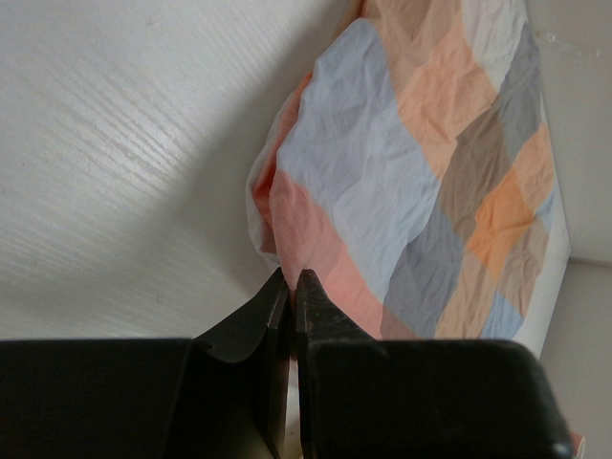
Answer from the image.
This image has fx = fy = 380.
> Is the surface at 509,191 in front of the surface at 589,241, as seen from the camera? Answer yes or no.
Yes.
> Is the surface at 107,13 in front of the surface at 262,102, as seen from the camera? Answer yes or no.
Yes.
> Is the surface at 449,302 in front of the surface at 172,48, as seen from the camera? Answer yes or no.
No.
